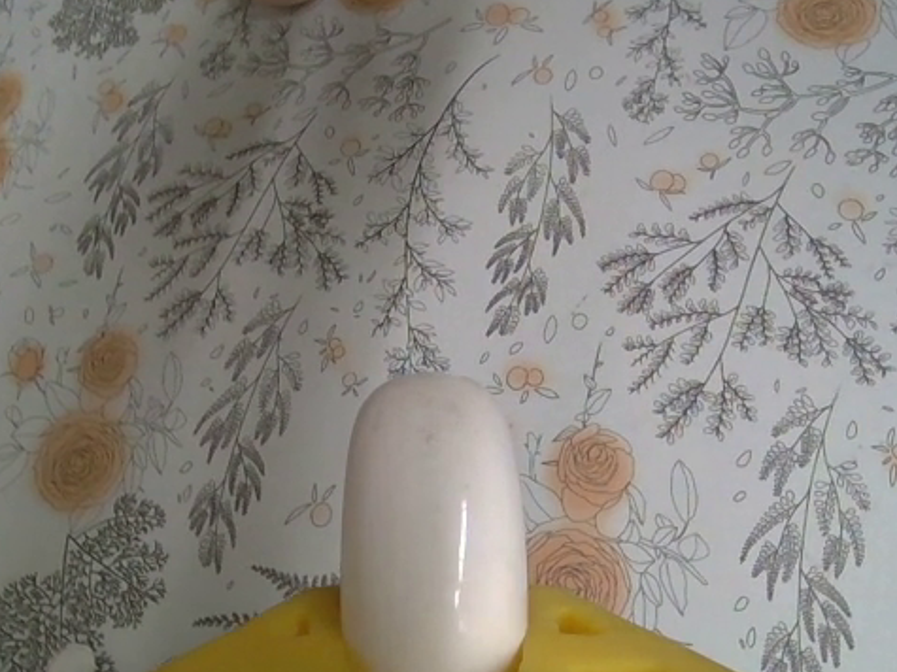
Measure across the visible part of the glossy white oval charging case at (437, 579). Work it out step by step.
Actual size: about 2.0 cm
Edges: (340, 579), (527, 579)
Apparent size = 527 - 340 = 187 px
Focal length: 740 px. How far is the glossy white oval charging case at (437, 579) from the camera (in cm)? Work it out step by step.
Distance = focal length * actual size / apparent size = 740 * 2.0 / 187 = 7.9 cm
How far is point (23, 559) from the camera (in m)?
0.28
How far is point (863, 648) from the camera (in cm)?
22.4
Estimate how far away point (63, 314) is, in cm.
31.9
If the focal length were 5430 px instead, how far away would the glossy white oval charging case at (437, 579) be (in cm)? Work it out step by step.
Distance = focal length * actual size / apparent size = 5430 * 2.0 / 187 = 58.1 cm
